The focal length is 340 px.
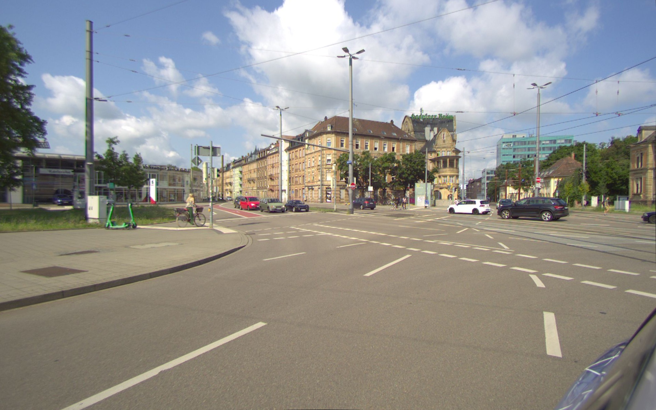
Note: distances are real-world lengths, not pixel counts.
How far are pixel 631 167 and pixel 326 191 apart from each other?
6122 cm

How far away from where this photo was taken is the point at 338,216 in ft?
85.5

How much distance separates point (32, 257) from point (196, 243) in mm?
4243

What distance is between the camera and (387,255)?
893 cm

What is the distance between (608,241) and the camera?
40.3ft

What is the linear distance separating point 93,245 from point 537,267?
1250cm

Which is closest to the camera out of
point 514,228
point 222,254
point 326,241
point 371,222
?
point 222,254

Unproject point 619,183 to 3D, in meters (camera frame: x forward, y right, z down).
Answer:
(67.92, 59.32, -3.34)

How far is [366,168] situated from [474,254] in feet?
190

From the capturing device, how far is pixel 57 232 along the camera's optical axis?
13.9 metres

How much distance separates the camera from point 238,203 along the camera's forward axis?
129 feet

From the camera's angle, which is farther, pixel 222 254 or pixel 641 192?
pixel 641 192

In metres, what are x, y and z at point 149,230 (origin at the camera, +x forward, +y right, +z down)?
(15.63, -8.00, 1.30)

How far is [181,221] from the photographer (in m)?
17.5

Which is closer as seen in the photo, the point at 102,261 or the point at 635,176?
the point at 102,261

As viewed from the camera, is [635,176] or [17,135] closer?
[17,135]

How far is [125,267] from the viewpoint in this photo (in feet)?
23.7

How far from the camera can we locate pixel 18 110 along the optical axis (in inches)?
1111

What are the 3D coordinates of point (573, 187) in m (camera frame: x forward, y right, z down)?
(63.69, 46.84, -2.54)

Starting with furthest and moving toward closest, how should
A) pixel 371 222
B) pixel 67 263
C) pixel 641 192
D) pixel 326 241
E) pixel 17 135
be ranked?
pixel 641 192, pixel 17 135, pixel 371 222, pixel 326 241, pixel 67 263

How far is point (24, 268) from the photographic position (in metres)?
7.14

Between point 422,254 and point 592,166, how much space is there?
80933mm

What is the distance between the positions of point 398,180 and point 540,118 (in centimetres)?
3721
